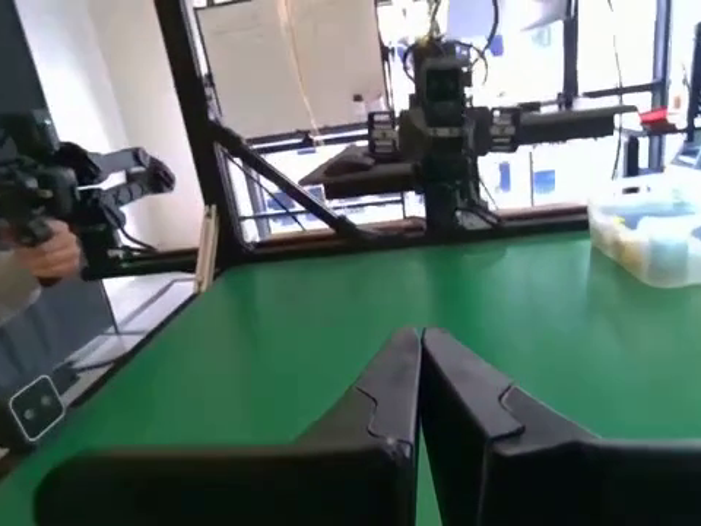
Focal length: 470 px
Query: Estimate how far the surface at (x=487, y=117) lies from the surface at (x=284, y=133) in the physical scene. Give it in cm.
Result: The distance separating the surface at (x=284, y=133) and the surface at (x=487, y=117) is roughly 304.4 centimeters.
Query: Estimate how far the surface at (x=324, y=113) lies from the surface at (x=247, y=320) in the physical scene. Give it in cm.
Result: The distance separating the surface at (x=247, y=320) and the surface at (x=324, y=113) is roughly 299.9 centimeters.
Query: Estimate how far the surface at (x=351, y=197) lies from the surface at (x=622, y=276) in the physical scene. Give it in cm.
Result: The distance separating the surface at (x=622, y=276) and the surface at (x=351, y=197) is roughly 72.6 centimeters.
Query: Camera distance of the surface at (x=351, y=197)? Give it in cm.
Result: Along the camera's viewing axis, the surface at (x=351, y=197) is 116.9 centimeters out.
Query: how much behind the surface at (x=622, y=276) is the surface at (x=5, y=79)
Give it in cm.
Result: From the camera, the surface at (x=5, y=79) is more distant than the surface at (x=622, y=276) by 173.5 centimeters.
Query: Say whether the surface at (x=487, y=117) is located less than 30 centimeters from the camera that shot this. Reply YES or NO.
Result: NO.
